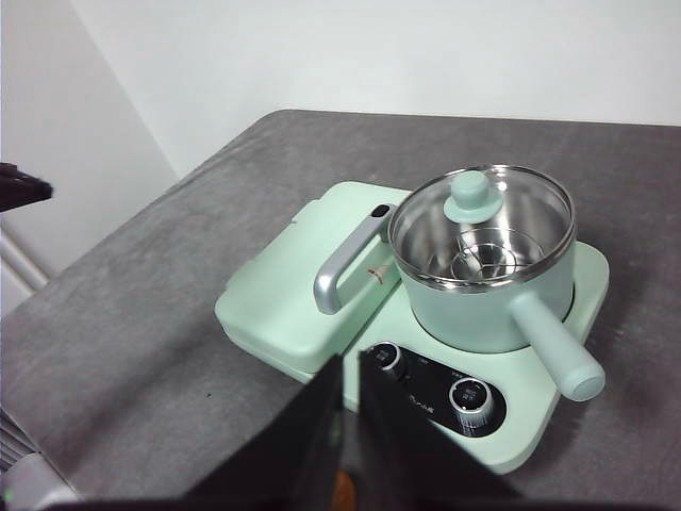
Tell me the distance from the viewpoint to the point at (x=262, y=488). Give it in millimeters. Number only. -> 68
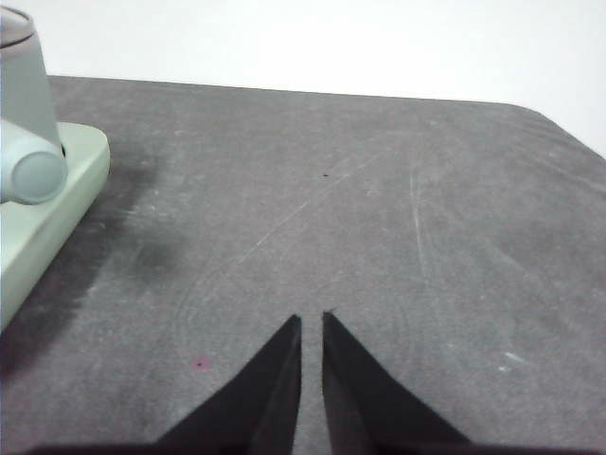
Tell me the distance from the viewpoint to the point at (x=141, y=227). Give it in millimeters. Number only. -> 349
